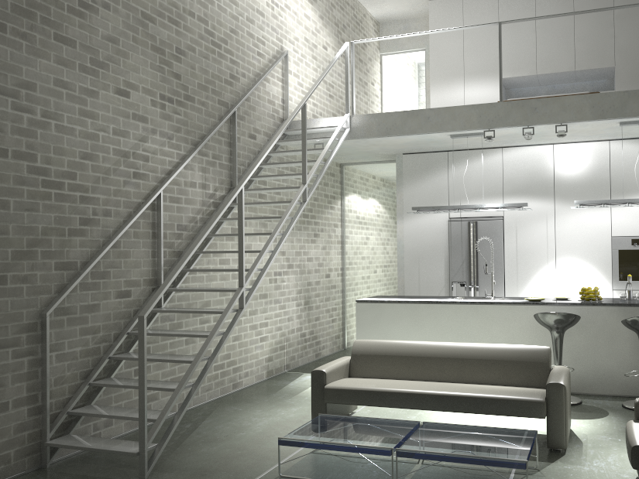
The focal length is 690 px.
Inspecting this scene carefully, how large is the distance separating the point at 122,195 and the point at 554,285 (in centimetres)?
594

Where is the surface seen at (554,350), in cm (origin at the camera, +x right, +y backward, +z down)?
(240, -697, 114)

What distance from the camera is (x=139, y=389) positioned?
4700mm

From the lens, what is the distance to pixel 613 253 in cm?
894

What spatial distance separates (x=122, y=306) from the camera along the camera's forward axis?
5.93m

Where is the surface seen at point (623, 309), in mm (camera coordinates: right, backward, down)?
(3184, -7156, 737)

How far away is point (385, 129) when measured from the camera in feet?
28.1

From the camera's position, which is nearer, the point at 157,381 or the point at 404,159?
the point at 157,381

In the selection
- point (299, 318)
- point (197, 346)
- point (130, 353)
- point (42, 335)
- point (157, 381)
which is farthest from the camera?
point (299, 318)

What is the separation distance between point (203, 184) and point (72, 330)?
2.34 meters

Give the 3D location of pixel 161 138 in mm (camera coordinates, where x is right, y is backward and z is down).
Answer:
(-1493, -6505, -951)

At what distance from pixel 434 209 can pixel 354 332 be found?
124 inches

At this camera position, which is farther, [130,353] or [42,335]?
[130,353]

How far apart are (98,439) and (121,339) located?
3.26ft

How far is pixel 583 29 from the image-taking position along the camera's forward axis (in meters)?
11.1

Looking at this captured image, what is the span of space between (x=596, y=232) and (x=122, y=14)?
6.44 metres

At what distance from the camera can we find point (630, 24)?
10864mm

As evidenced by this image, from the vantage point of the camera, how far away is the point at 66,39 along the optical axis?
537cm

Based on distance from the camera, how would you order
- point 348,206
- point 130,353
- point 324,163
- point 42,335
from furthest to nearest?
point 348,206 > point 324,163 > point 130,353 > point 42,335

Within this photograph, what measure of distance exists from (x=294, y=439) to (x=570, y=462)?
2.02 meters

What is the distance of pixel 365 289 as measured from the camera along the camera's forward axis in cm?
1089

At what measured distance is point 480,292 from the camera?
31.3 feet

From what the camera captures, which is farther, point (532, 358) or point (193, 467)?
point (532, 358)
